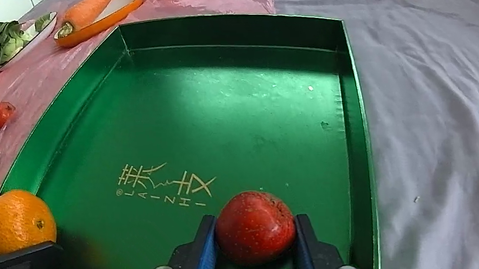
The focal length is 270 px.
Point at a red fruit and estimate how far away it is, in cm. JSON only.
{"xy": [256, 229], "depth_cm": 9.6}
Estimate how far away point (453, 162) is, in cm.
13.4
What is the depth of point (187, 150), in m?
0.164
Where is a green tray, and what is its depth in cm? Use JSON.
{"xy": [180, 114], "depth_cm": 18.3}
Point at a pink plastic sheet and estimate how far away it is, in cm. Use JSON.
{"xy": [30, 81], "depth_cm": 25.9}
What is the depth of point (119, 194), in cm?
14.7
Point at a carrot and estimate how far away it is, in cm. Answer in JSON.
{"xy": [79, 16], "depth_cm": 31.6}
